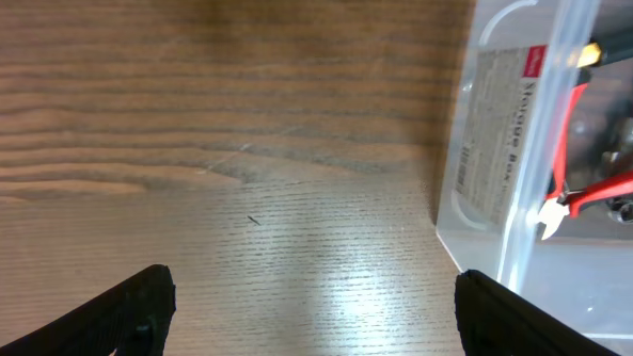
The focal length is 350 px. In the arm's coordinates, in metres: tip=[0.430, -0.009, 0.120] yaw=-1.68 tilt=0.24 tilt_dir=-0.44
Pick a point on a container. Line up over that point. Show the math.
Container: at (581, 274)
Where the gripper would land: (298, 171)
Error right in the image ~ 0.208 m
Error up in the image ~ -0.080 m
Image right, in the arm's axes = (cos(yaw), sin(yaw)) = (cos(-1.68), sin(-1.68)) = (-0.109, -0.994)
Image up, in the arm's axes = (-sin(yaw), cos(yaw)) = (0.994, -0.109)
Move = error right * image right + error up * image up = 0.208 * (-0.109, -0.994) + (-0.080) * (0.994, -0.109) = (-0.102, -0.198) m
Target = tip + move = (0.430, -0.009) + (-0.102, -0.198) = (0.328, -0.207) m
Length of the move = sqrt((-0.102)**2 + (-0.198)**2) = 0.223 m
Lined up before moving (within 0.02 m)? 0.223 >= 0.02, so no
